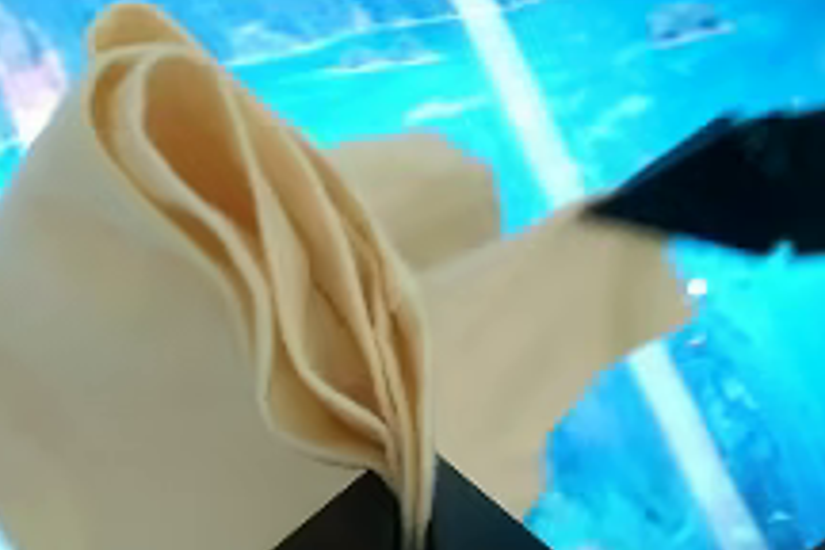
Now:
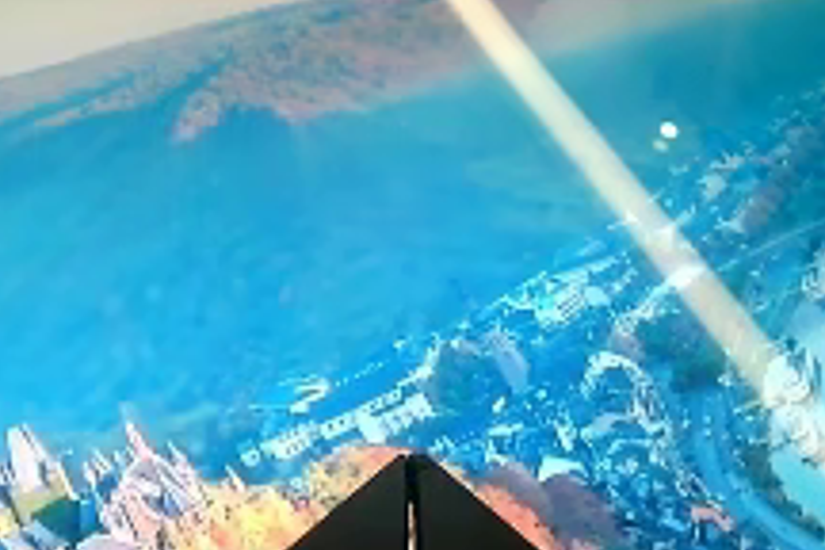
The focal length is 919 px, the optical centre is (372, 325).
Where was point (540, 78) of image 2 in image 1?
out of view
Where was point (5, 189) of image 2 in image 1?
out of view
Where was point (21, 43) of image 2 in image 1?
out of view
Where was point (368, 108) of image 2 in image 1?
out of view
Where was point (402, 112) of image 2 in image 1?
out of view
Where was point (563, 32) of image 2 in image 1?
out of view
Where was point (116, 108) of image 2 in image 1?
out of view
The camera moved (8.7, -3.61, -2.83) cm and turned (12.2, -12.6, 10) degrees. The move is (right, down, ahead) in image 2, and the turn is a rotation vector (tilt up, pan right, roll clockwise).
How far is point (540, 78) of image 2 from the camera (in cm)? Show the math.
In image 1: out of view, so can't triangulate
Depth by eye ≈ 77.8 cm
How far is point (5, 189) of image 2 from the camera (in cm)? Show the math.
In image 1: out of view, so can't triangulate
Depth by eye ≈ 65.5 cm
